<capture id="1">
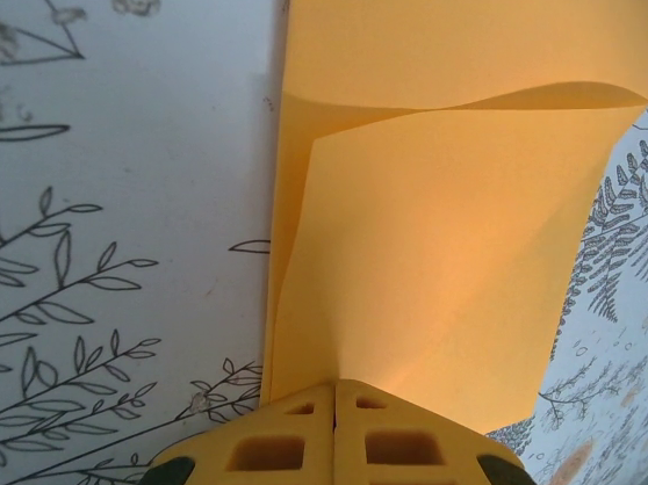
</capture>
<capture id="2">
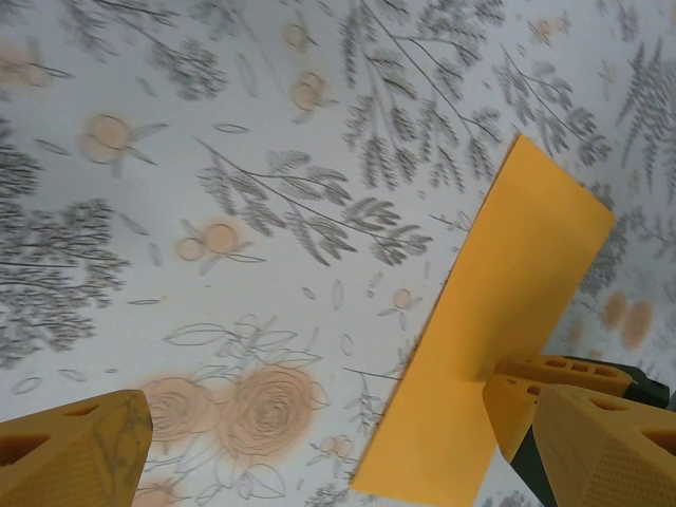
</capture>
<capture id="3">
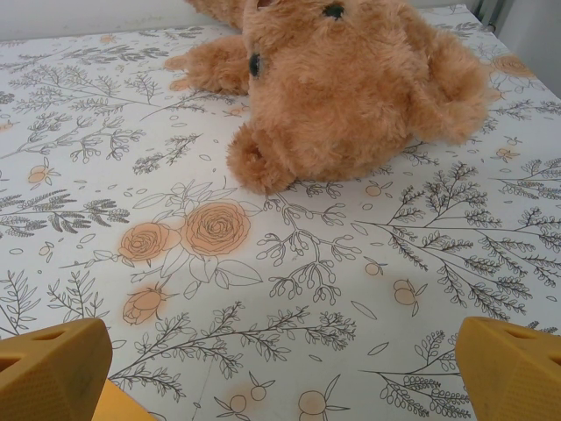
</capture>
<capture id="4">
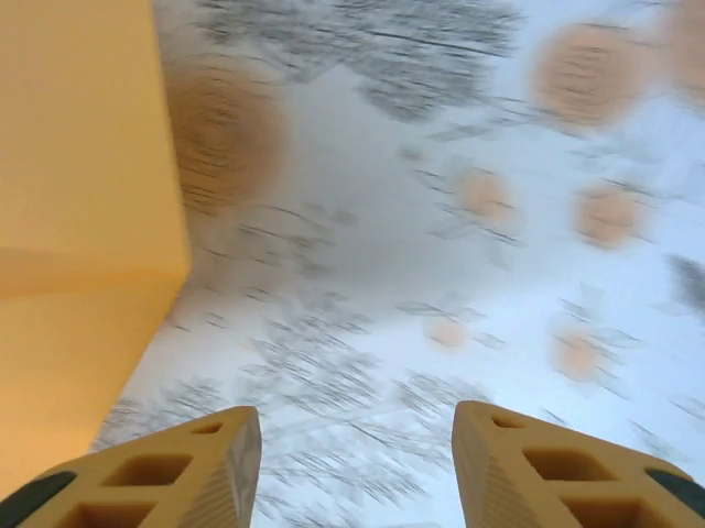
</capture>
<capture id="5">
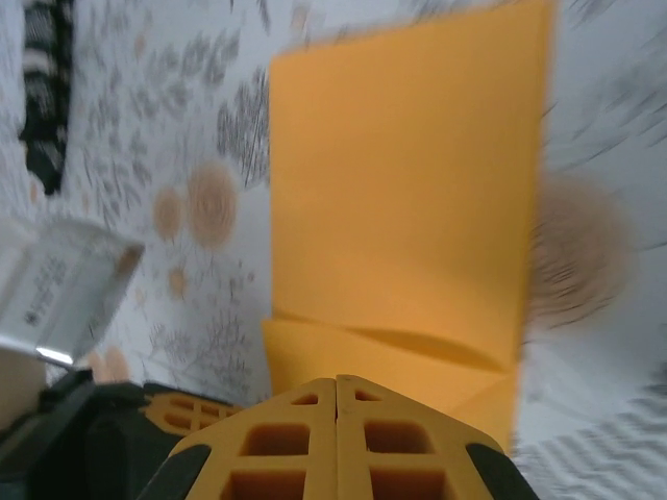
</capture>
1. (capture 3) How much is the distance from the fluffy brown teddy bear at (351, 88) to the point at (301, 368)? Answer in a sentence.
Between the fluffy brown teddy bear at (351, 88) and the point at (301, 368), the distance is 12.9cm.
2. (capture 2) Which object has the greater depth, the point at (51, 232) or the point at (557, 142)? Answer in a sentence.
Of the point at (51, 232) and the point at (557, 142), the more remote from the camera is the point at (557, 142).
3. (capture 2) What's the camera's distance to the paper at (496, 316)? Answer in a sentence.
The distance between the lens and the paper at (496, 316) is 23.1cm.
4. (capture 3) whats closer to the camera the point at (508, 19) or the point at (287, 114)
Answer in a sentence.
Looking at the point at (508, 19) and the point at (287, 114), what sits nearer the lens is the point at (287, 114).
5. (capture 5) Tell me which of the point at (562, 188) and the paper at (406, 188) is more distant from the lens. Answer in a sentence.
As for the point at (562, 188) and the paper at (406, 188), the farther away is the paper at (406, 188).
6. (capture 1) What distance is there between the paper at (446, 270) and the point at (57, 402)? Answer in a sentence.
Measured in 3D, the distance from the paper at (446, 270) to the point at (57, 402) is 7.3cm.
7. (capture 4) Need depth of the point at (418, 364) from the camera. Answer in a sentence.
The point at (418, 364) lies at roughly 13.4cm from the camera.
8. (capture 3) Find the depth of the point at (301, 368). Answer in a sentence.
The camera sees the point at (301, 368) at a depth of 14.8cm.
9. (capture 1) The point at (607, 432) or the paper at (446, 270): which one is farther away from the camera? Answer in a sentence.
Of the two, the point at (607, 432) and the paper at (446, 270), the farther is the point at (607, 432).
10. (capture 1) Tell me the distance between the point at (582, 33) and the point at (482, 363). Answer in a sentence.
The Euclidean distance from the point at (582, 33) to the point at (482, 363) measures 8.3cm.
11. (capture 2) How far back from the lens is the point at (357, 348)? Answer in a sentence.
Relative to the camera, the point at (357, 348) sits at a depth of 19.0cm.
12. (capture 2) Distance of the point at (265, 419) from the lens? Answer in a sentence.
The photo places the point at (265, 419) at a depth of 17.5cm.
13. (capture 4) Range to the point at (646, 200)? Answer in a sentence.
In camera coordinates, the point at (646, 200) has a depth of 12.5cm.
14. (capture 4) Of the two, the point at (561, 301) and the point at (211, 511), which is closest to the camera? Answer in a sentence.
Between the point at (561, 301) and the point at (211, 511), the one closer to the camera is the point at (211, 511).
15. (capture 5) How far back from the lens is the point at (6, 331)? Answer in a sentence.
The distance from the camera to the point at (6, 331) is 12.2cm.
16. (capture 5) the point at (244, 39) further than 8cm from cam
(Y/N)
Y.
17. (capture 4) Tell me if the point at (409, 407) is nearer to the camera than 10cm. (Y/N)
N.
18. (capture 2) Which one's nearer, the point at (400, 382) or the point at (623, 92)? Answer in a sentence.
Of the point at (400, 382) and the point at (623, 92), the one in front from the camera's view is the point at (400, 382).
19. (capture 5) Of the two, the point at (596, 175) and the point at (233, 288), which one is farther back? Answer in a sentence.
Looking at the point at (596, 175) and the point at (233, 288), the one further back is the point at (233, 288).
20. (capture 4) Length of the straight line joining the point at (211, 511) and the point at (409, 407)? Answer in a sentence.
The estimated distance from the point at (409, 407) to the point at (211, 511) is 8.2cm.
